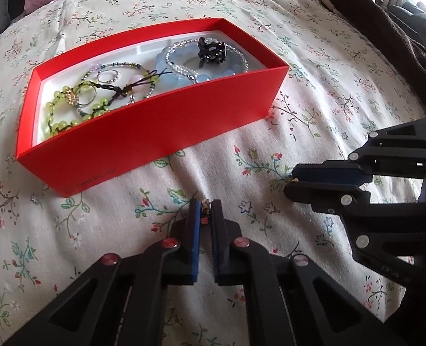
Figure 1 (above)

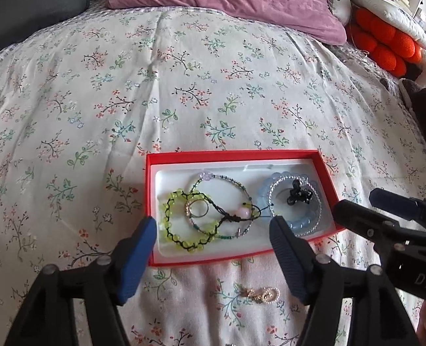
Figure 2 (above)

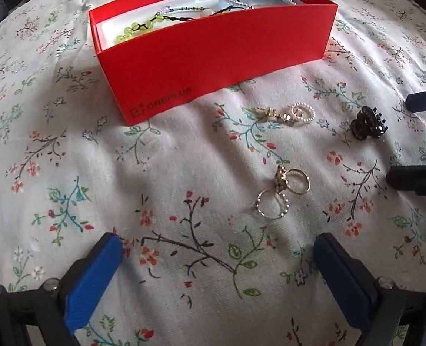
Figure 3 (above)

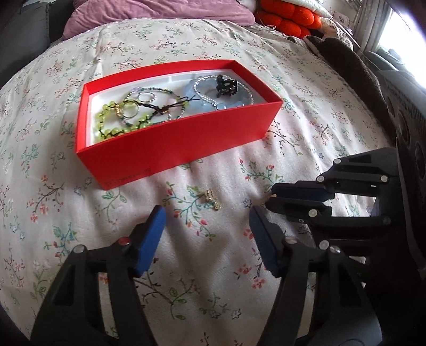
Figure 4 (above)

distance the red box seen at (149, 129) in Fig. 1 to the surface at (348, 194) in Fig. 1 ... 12.0 cm
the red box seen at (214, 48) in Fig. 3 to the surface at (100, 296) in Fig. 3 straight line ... 14.1 cm
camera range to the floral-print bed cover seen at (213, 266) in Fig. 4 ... 10.7 cm
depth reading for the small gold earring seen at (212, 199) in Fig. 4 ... 14.0 cm
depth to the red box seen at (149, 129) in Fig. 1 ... 10.1 cm
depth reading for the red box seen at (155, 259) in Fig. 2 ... 13.2 cm
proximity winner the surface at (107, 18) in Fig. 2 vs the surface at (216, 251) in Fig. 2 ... The surface at (216, 251) in Fig. 2
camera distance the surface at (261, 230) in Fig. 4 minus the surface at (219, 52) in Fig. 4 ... -19.9 cm
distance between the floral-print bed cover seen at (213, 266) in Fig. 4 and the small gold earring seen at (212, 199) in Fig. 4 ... 5.7 cm
